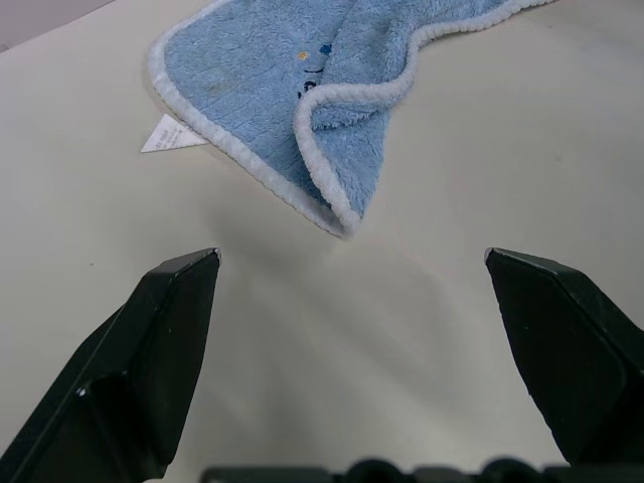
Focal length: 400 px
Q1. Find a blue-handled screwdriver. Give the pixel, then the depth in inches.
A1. There isn't a blue-handled screwdriver in this view.

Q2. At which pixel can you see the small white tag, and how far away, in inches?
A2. (171, 134), 8 inches

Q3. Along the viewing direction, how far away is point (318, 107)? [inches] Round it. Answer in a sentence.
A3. The depth of point (318, 107) is 8 inches.

